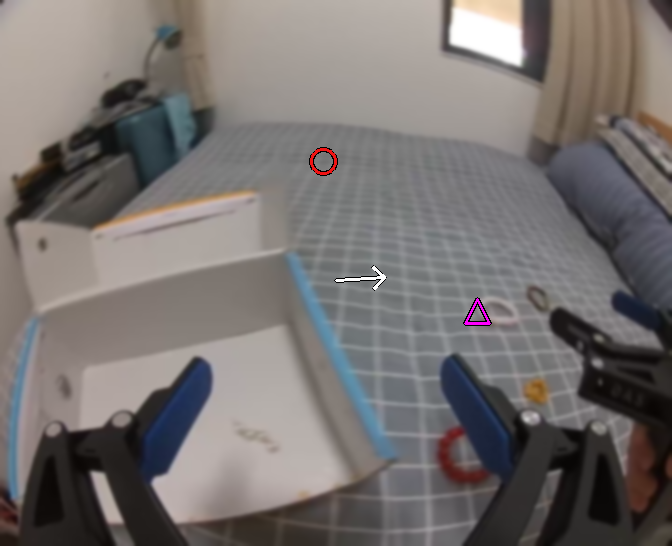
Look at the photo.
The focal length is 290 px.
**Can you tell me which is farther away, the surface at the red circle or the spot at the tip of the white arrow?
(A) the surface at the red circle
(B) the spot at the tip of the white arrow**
A

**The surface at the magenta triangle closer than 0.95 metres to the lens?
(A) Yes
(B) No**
A

